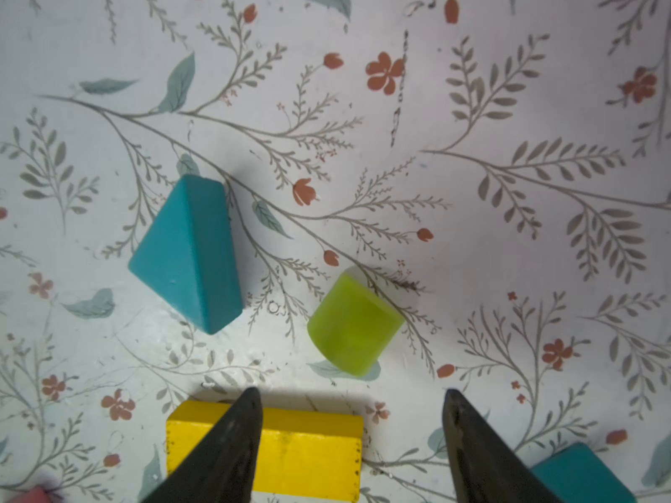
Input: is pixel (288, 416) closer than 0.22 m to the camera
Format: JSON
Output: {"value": true}
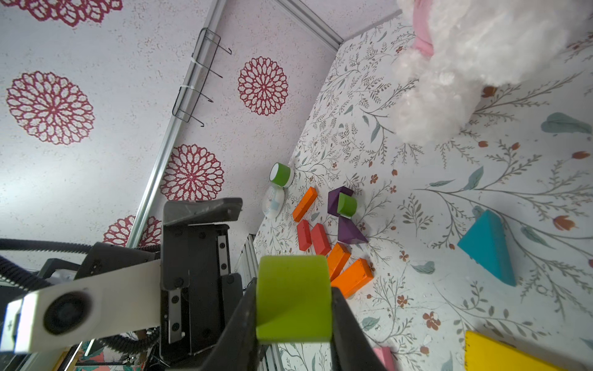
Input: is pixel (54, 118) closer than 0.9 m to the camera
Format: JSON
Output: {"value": true}
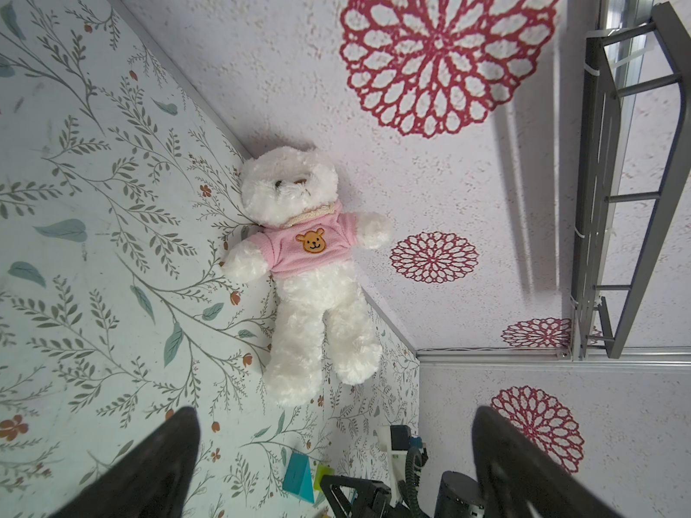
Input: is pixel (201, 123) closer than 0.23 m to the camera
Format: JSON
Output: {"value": false}
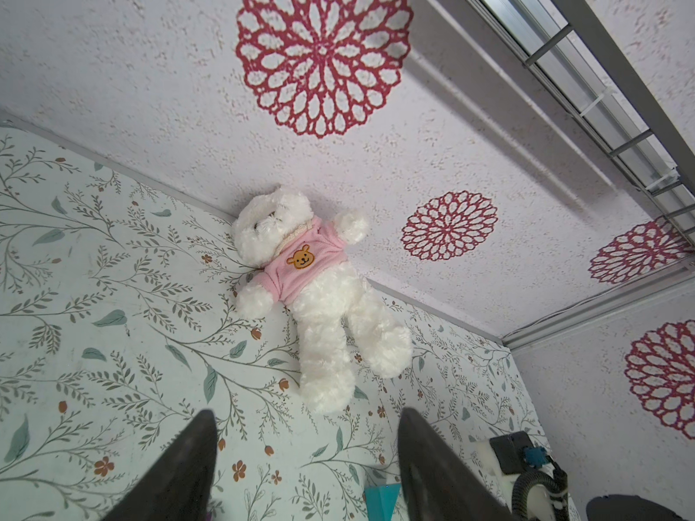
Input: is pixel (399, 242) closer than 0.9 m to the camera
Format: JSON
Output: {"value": true}
